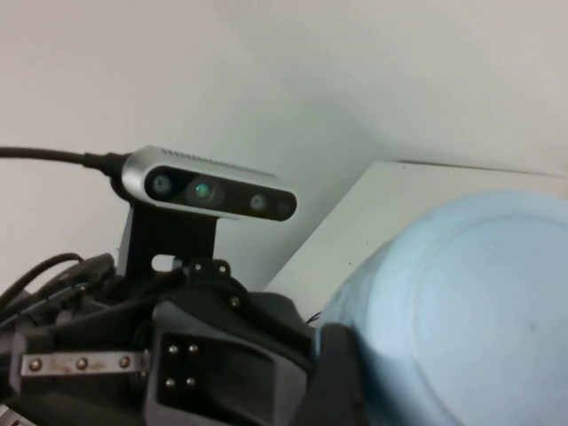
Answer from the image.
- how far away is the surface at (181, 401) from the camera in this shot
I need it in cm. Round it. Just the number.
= 18
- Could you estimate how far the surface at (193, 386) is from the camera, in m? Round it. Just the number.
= 0.18
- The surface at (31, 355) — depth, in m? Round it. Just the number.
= 0.18
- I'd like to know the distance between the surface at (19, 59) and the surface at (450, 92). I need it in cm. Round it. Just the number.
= 60
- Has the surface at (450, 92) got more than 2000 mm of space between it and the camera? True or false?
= false
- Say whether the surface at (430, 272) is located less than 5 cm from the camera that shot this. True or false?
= false
